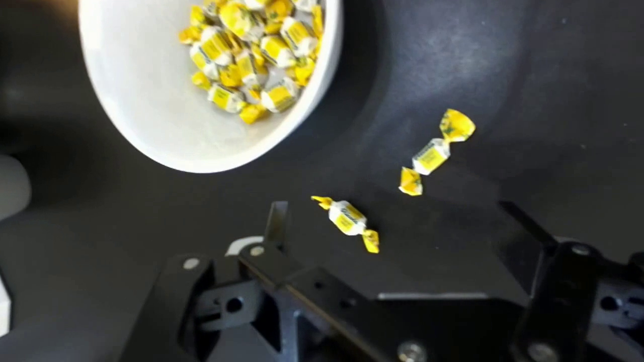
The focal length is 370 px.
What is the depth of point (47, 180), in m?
0.381
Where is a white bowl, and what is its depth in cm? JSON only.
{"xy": [193, 137], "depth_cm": 23.9}
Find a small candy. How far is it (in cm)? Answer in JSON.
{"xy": [347, 217], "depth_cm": 24.3}
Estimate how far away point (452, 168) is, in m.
0.227
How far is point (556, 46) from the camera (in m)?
0.197
